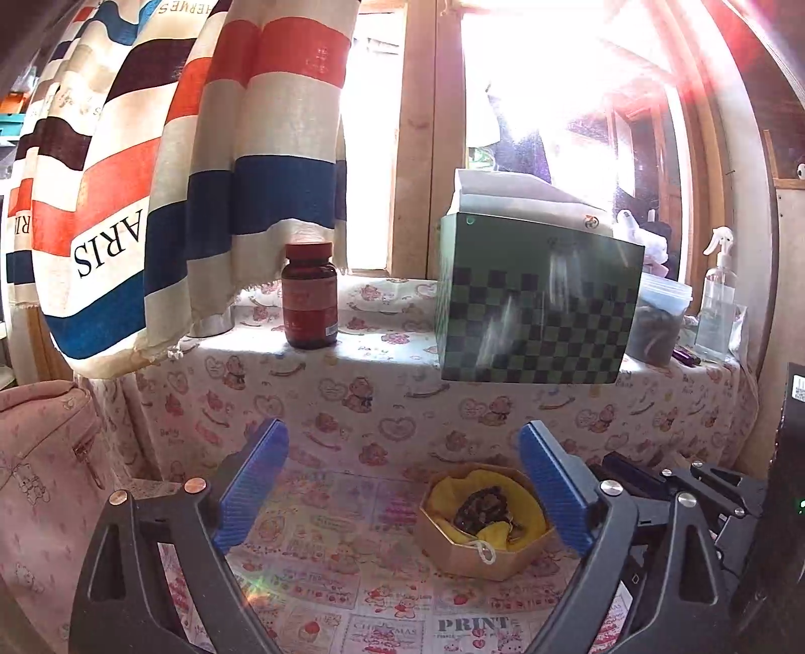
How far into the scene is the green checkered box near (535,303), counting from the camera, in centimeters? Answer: about 22.2cm
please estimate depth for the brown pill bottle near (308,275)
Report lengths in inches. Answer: about 10.8in
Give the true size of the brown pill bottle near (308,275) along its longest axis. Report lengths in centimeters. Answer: about 10.2cm
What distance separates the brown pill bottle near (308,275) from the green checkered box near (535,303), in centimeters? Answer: about 19.9cm
